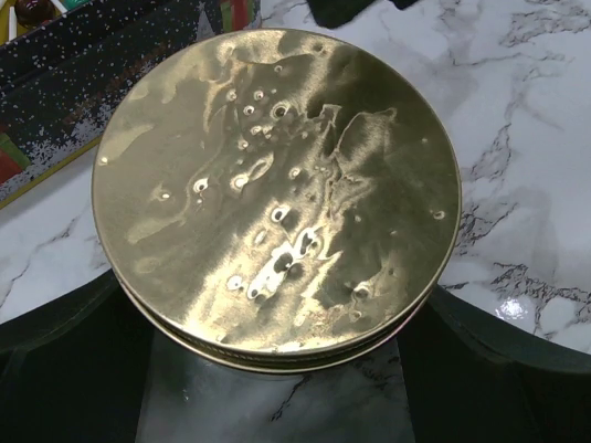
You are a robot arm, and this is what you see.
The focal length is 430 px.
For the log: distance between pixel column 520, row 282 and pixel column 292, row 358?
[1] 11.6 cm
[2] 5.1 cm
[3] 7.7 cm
1
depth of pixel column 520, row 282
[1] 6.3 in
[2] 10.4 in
1
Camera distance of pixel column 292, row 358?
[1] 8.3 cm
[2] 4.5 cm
1
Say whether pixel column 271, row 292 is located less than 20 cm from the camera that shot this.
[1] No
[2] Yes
2
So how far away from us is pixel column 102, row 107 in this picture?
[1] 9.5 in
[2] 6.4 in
2
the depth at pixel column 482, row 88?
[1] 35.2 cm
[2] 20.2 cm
2
